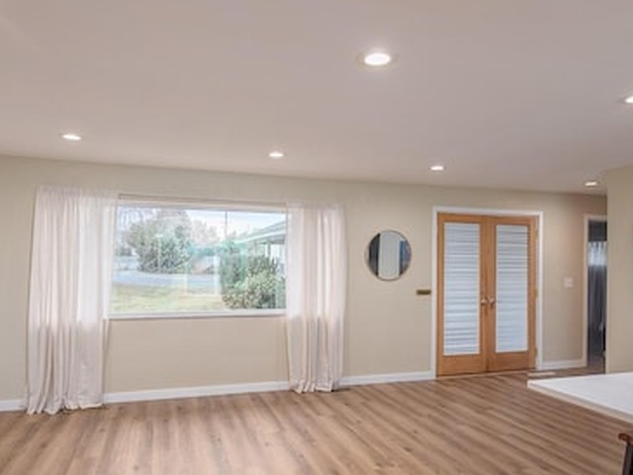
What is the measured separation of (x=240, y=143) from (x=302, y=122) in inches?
29.8

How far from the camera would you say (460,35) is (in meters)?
2.02

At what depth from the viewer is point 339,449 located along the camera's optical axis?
3419 mm

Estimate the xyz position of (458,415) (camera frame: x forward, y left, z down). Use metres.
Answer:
(4.27, -1.32, 1.66)

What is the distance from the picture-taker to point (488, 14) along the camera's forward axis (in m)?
1.86

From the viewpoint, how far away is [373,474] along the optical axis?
301 centimetres

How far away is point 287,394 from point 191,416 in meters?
1.12

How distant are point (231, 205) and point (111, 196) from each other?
46.7 inches

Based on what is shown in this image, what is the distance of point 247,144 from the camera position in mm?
3862

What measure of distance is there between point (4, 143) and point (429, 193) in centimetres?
441

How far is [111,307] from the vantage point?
4.68 m

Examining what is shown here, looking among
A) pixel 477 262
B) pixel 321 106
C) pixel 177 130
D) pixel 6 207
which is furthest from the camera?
pixel 477 262

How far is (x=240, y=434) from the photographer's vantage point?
12.2 feet

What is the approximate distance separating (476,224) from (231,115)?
3963 mm

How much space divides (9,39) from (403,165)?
338cm

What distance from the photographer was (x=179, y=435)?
3676 mm

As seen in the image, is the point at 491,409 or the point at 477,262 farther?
the point at 477,262

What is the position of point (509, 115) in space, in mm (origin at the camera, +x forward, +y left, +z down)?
(3100, -1254, -787)

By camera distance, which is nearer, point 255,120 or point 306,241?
point 255,120

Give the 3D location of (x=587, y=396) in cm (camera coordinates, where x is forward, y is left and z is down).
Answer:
(174, -103, 61)

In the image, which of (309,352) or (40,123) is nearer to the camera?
(40,123)

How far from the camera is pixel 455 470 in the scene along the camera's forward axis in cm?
306

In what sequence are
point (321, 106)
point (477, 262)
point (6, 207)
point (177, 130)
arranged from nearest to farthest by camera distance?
point (321, 106)
point (177, 130)
point (6, 207)
point (477, 262)
